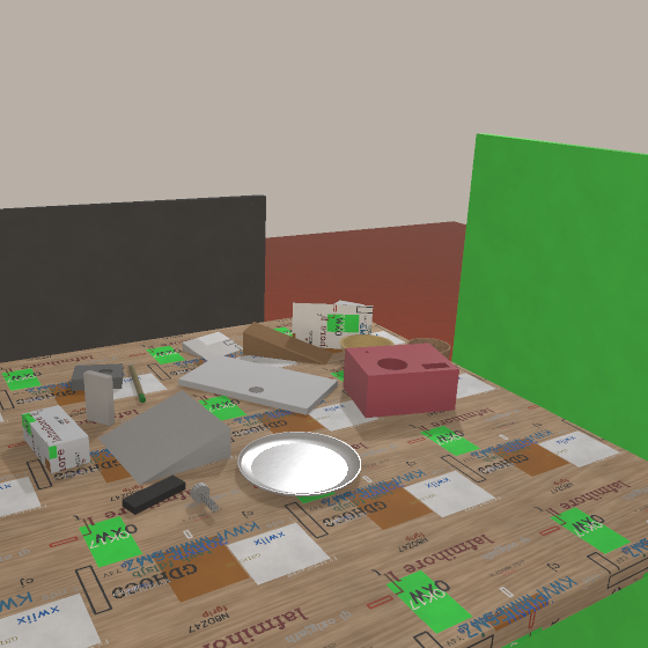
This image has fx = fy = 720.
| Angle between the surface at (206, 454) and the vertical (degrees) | 0° |
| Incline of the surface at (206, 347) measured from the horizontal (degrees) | 12° |
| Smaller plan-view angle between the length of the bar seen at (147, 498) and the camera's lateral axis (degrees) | 50° |
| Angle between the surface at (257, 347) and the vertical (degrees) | 0° |
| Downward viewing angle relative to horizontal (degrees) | 19° |
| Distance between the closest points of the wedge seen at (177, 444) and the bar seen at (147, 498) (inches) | 0.5in |
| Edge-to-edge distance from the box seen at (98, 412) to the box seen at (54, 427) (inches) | 1.4in |
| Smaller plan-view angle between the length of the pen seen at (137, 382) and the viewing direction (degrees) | 22° |
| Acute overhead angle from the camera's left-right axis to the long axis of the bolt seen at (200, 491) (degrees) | 55° |
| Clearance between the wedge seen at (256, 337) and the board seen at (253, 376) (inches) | 1.5in |
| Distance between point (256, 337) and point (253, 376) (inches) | 4.1in |
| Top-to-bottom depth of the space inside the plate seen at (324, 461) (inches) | 0.3in |
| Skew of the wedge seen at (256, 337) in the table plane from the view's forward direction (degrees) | 78° |
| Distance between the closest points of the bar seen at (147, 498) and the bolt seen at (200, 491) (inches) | 0.8in |
